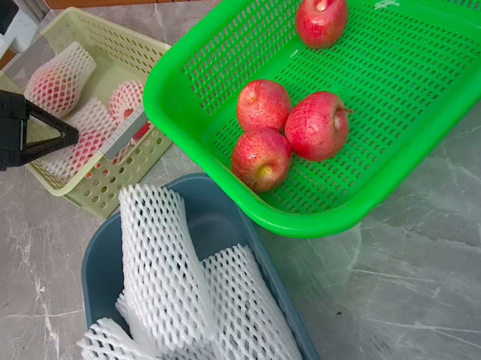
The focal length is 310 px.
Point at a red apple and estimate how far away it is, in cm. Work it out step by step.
Pixel: (322, 16)
Endpoints: (296, 18), (347, 18)
Size in the image = 347 - 296 = 51 px
Real size ≈ 6.0 cm
Depth = focal length * real size / size in the image = 310 * 6.0 / 51 = 36.5 cm
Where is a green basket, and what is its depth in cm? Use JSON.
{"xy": [418, 57], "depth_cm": 35.0}
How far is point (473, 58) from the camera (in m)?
0.332
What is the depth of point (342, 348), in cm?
26.1
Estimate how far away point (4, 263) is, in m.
0.420
